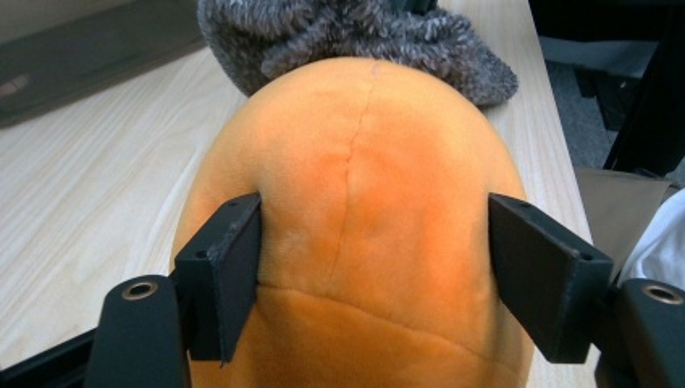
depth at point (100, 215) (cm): 19.2
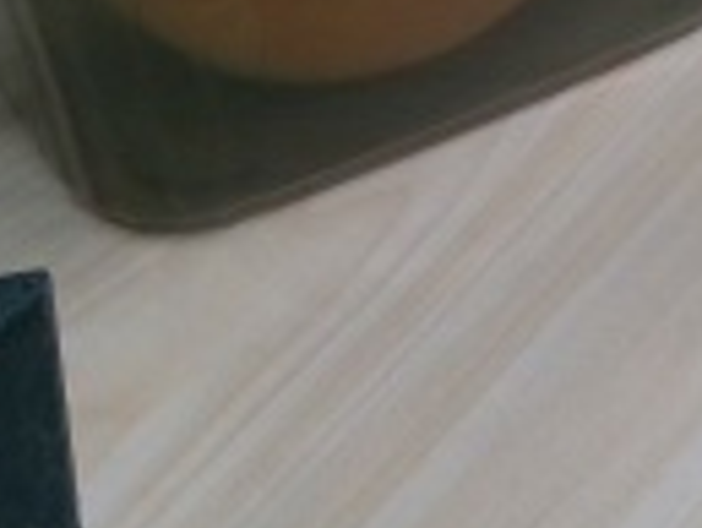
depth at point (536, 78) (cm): 28.7
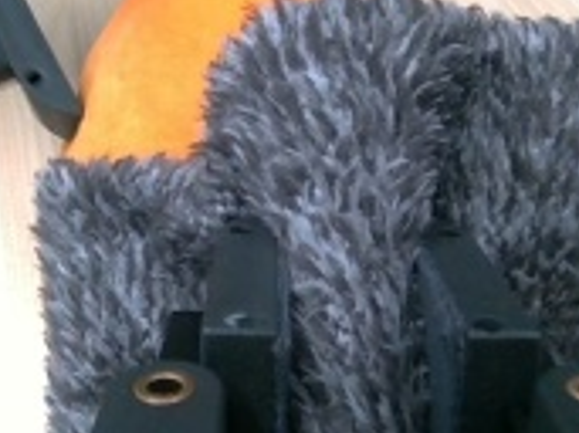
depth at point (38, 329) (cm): 23.0
